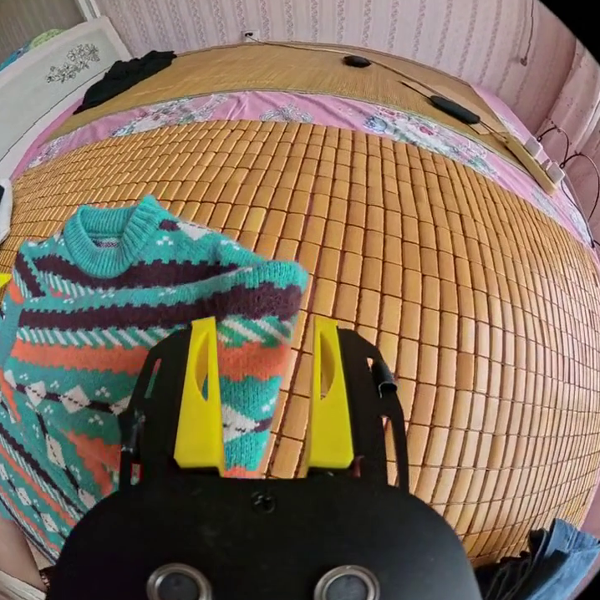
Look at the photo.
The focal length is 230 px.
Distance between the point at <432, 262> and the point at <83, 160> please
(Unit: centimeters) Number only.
70.6

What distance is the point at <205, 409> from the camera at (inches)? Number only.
2.6

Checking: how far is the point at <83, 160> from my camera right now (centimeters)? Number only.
33.5

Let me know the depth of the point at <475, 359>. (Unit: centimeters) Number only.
19.8

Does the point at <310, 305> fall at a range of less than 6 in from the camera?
nope

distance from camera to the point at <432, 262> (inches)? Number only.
9.4

